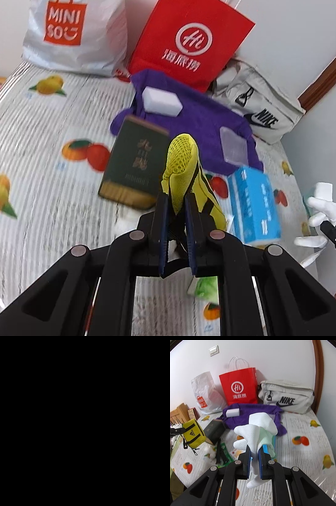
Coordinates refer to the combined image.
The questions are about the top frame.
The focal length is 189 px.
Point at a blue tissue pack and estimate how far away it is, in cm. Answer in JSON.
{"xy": [254, 206], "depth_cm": 31.6}
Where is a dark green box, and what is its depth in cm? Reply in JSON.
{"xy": [137, 163], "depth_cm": 24.4}
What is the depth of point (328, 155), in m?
0.58
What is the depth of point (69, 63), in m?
0.32
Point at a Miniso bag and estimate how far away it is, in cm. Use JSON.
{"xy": [77, 14], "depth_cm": 22.7}
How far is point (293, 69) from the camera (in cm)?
58.8
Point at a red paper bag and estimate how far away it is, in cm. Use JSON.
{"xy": [190, 38], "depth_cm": 38.1}
